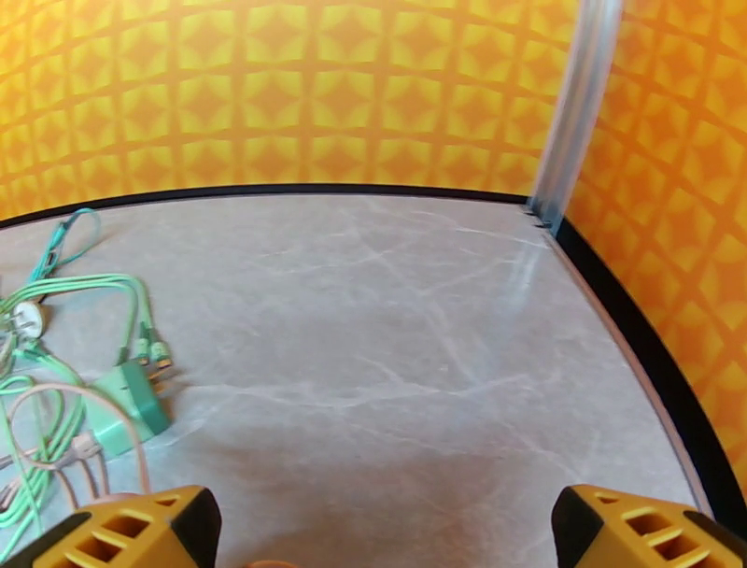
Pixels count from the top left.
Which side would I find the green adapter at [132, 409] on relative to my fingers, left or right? Left, judging by the image.
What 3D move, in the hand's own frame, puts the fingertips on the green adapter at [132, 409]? The gripper should go 134 mm left, 39 mm down and 65 mm forward.
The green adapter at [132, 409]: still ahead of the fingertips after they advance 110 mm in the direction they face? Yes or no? No
